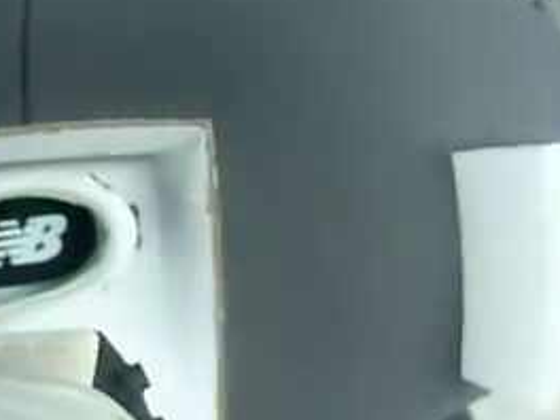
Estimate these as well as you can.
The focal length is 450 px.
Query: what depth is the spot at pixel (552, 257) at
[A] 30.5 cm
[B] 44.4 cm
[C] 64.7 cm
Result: B
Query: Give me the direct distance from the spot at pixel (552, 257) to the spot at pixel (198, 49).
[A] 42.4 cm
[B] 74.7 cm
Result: A
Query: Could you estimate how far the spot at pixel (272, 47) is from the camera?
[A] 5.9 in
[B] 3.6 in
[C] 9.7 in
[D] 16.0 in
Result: D
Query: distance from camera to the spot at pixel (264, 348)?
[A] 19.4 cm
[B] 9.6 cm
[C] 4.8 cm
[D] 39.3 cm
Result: D
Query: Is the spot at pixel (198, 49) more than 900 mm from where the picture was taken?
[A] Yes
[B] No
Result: B
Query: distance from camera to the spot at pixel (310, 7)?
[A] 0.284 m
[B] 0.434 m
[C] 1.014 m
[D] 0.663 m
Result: B
